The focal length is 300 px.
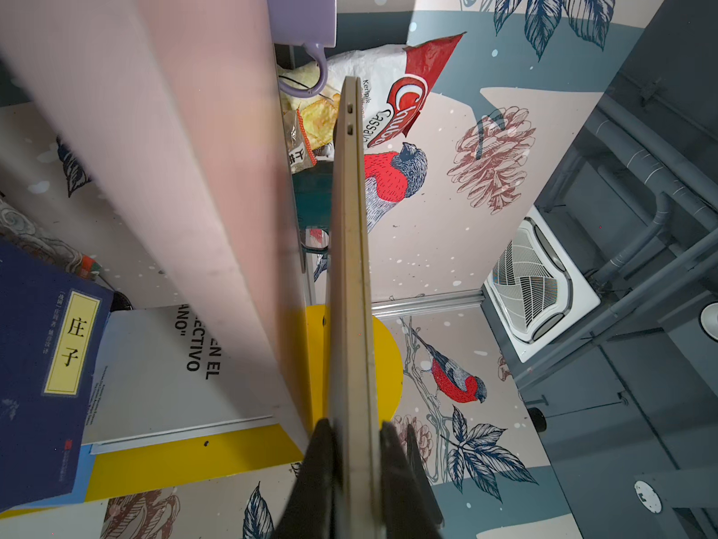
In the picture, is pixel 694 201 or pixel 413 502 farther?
pixel 694 201

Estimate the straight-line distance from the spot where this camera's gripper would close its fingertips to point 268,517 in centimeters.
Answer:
72.4

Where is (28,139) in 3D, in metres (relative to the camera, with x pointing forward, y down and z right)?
(0.418, -0.171, -0.464)

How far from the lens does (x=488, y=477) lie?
2.305ft

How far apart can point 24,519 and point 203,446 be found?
288 mm

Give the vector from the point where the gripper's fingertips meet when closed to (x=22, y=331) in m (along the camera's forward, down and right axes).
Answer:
(0.161, 0.001, -0.287)

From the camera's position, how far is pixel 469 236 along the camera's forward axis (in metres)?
0.75

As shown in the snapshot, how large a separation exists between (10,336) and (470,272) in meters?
0.87

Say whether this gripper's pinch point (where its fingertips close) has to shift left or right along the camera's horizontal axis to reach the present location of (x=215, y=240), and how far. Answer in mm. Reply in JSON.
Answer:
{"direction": "left", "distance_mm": 23}

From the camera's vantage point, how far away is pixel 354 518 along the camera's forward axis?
0.06 metres

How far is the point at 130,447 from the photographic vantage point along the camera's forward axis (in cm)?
36.6

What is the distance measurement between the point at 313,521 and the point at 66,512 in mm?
695

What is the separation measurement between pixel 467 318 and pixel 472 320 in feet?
0.05

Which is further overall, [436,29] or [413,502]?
[436,29]

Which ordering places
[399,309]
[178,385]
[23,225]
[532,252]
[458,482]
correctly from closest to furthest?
1. [23,225]
2. [178,385]
3. [458,482]
4. [399,309]
5. [532,252]

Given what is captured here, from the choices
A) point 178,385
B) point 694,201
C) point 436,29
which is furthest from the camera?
point 694,201

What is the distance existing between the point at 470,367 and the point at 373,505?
859 millimetres

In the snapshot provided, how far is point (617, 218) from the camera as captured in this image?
1.92 m

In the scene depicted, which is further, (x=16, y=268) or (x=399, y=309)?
(x=399, y=309)

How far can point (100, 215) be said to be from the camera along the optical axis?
54.0cm

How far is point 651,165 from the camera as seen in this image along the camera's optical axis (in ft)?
4.99

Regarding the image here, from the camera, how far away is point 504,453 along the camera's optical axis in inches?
28.71

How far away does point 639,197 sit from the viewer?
5.833 feet

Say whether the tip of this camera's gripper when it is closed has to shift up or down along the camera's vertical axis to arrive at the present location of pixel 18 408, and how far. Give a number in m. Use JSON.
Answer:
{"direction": "down", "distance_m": 0.058}

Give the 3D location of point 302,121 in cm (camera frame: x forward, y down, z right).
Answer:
(29.7, -13.7, -5.7)

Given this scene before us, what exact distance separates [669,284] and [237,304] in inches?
88.01

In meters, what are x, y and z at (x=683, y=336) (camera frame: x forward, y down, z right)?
(1.632, 0.336, 1.744)
